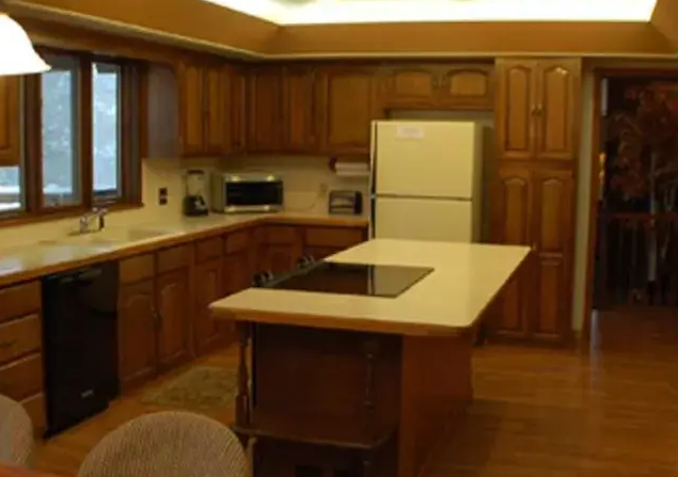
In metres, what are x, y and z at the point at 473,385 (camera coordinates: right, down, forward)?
(0.79, 0.86, 5.48)

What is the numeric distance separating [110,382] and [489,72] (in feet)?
11.3

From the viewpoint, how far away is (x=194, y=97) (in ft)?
20.6

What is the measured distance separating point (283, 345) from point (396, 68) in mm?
3530

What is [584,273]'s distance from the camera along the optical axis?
6.88 metres

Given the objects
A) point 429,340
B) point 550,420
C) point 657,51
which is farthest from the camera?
point 657,51

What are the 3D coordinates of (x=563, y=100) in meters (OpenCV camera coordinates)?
(1.53, -0.94, 6.33)

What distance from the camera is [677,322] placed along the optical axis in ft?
24.1

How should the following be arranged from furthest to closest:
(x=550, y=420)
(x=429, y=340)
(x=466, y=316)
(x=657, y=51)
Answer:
(x=657, y=51) → (x=550, y=420) → (x=429, y=340) → (x=466, y=316)

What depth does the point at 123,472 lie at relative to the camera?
227 cm

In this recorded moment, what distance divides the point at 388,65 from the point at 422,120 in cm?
48

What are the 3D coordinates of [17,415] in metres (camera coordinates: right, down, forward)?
(-0.83, 0.46, 2.40)

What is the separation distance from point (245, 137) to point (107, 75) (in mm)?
1327

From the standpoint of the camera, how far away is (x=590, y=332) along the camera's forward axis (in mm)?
6978

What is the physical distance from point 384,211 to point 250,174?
1.14 m

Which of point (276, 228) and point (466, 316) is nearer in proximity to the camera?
point (466, 316)

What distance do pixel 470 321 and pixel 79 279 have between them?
219 centimetres

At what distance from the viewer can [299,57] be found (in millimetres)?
6764

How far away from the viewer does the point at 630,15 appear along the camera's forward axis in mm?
6445

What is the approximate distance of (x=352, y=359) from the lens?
143 inches

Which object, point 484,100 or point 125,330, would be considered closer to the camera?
point 125,330

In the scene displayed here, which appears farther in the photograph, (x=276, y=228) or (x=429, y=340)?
(x=276, y=228)

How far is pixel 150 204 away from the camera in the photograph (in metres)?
6.35
